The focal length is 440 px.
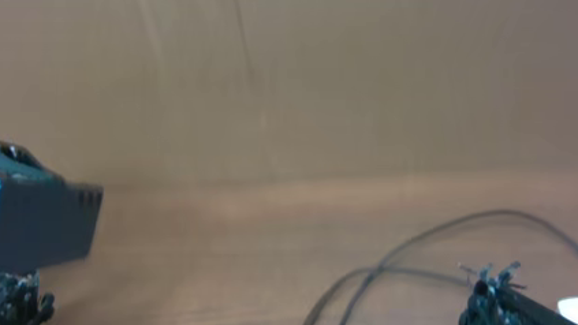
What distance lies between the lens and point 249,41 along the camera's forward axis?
2.021 feet

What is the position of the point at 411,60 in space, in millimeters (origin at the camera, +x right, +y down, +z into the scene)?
(164, -137, 602)

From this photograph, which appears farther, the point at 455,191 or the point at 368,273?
the point at 455,191

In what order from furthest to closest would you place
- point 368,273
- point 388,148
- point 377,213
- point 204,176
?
point 204,176, point 388,148, point 377,213, point 368,273

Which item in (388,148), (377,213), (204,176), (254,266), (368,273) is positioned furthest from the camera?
(204,176)

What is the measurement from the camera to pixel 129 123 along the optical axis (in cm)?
71.3

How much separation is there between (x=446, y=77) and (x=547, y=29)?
127 millimetres

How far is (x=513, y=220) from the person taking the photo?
0.584m

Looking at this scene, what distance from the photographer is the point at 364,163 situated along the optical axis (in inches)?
27.36

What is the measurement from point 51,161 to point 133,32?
318 mm

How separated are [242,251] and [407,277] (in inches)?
8.46

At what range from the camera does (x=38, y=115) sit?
729mm

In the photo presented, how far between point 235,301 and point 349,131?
293 mm

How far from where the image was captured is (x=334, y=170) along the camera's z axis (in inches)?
27.88

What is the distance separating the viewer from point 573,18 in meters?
0.550

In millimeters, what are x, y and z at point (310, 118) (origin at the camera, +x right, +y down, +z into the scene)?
(32, -67, 666)

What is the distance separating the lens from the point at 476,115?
0.632m

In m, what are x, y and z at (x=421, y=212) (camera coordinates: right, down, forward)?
(0.178, 0.067, 0.622)

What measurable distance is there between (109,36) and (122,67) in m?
0.050

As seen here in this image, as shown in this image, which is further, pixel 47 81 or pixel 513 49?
pixel 47 81

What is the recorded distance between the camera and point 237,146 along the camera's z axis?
70.9 cm

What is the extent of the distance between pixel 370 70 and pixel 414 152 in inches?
5.71

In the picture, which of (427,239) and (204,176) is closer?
(427,239)
